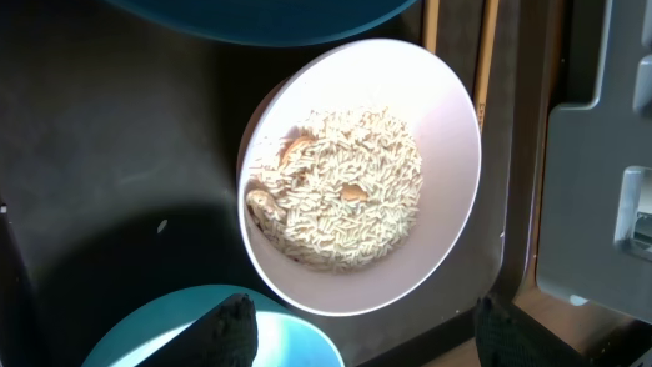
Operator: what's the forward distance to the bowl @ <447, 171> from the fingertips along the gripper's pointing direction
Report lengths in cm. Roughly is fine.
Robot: 12 cm
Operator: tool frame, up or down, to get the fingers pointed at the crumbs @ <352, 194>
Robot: down
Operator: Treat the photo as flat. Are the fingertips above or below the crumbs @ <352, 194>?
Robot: below
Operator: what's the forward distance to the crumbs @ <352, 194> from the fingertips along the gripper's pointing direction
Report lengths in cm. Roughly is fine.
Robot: 11 cm
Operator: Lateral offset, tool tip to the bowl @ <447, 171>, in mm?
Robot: right: 44 mm
